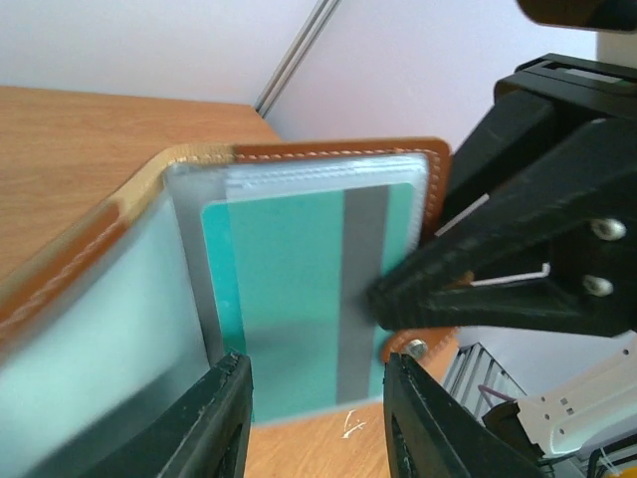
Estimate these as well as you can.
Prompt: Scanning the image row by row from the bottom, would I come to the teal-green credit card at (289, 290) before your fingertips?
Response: No.

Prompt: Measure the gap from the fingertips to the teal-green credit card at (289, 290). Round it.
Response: 2cm, roughly.

